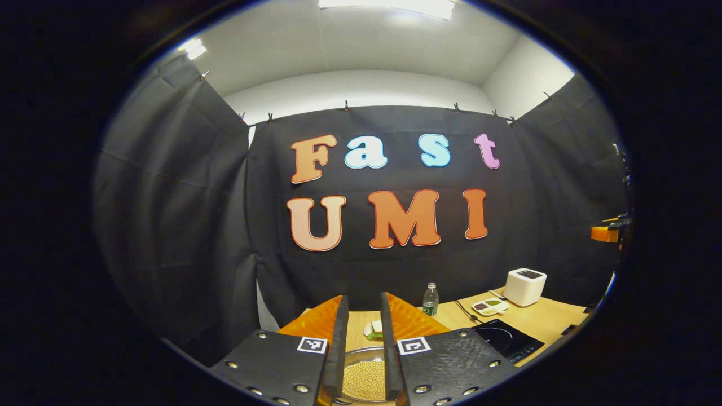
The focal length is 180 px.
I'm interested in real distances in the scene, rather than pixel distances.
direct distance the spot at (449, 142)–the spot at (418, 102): 0.629m
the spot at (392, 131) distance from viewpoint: 0.950m
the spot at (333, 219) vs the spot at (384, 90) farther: the spot at (384, 90)
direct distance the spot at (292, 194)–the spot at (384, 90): 1.237m
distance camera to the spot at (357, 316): 0.690m
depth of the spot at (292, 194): 0.947m
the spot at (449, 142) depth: 0.895m
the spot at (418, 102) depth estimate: 1.199m
